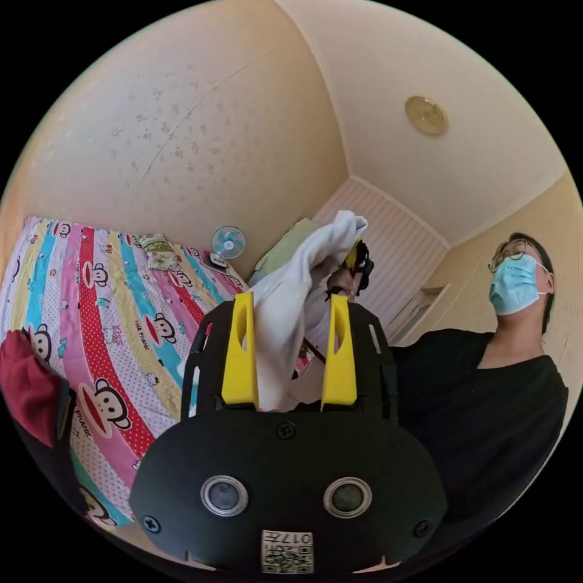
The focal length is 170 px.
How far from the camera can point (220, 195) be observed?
152.1 centimetres

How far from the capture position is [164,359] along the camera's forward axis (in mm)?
679

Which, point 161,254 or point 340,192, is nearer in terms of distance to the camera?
point 161,254

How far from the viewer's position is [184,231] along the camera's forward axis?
1496mm

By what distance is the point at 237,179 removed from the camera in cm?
151.6

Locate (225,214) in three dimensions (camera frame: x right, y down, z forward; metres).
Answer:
(-0.799, -0.951, 1.747)

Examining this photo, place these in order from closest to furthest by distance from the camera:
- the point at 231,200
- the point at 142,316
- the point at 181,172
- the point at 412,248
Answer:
the point at 142,316, the point at 181,172, the point at 231,200, the point at 412,248

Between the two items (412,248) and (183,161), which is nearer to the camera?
(183,161)

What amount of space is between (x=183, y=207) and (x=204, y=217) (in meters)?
0.29

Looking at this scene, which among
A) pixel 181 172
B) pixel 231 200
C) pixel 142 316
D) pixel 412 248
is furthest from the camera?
pixel 412 248

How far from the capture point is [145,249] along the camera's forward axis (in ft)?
3.54

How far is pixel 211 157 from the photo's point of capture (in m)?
1.13

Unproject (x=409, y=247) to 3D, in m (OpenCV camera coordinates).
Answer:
(2.039, -0.879, 2.585)

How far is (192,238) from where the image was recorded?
1.64 meters

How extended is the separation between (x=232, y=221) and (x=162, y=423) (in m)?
2.06

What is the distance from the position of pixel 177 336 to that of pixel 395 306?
307.1cm

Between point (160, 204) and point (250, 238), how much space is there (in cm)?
137.6

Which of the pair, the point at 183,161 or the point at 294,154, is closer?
the point at 183,161

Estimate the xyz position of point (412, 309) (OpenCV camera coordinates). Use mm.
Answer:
(2038, 215, 2548)

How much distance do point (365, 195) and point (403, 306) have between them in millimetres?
2208

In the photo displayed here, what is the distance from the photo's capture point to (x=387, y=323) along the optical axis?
2744mm

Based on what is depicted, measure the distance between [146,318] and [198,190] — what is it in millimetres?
1271

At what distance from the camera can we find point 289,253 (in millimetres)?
2727
